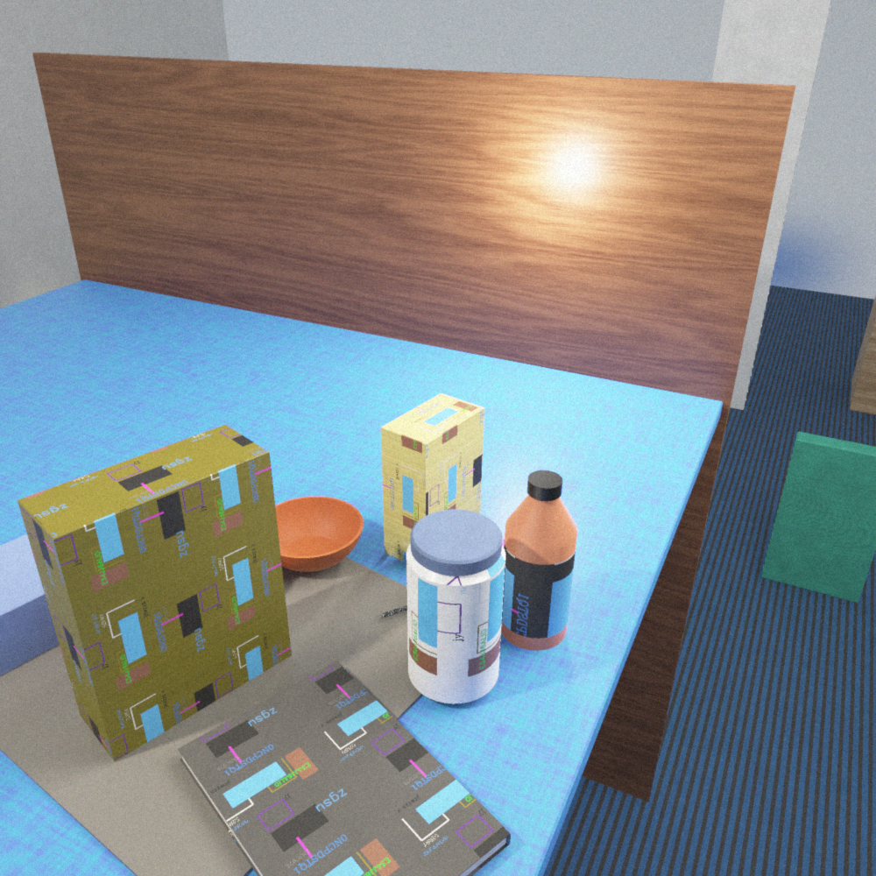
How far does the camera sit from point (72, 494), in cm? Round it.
56 cm

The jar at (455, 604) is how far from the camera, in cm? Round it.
61 cm

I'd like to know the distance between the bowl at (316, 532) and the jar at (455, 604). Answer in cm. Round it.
30 cm

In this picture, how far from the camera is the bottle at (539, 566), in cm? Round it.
69 cm

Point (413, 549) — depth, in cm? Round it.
62 cm

